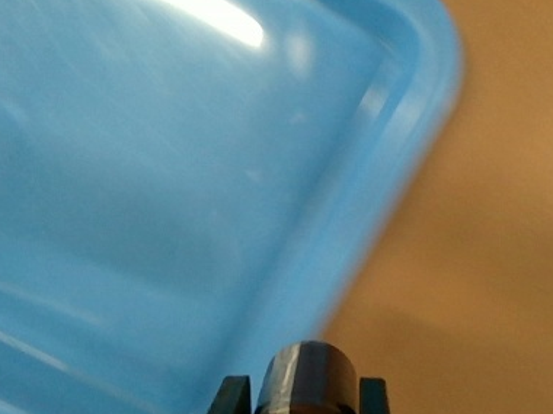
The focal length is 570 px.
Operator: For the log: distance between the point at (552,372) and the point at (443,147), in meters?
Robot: 0.131
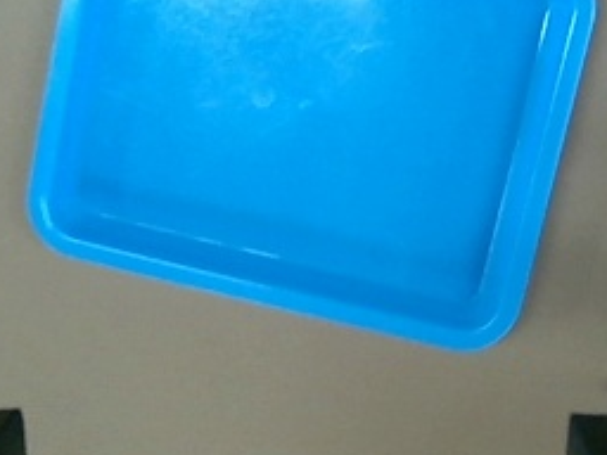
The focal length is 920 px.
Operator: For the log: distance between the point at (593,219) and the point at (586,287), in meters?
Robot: 0.048
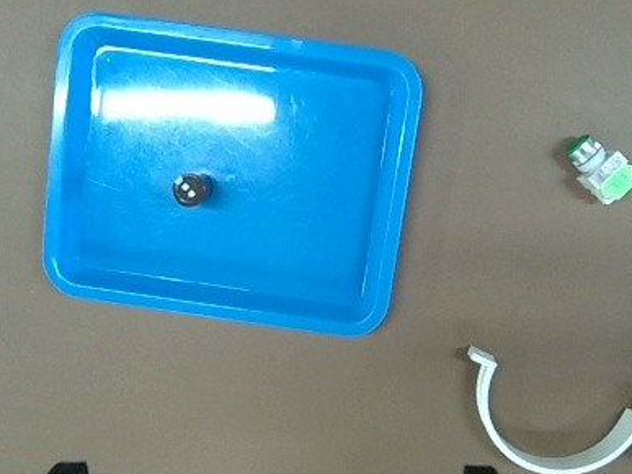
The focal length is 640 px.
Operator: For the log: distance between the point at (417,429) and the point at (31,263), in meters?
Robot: 0.425
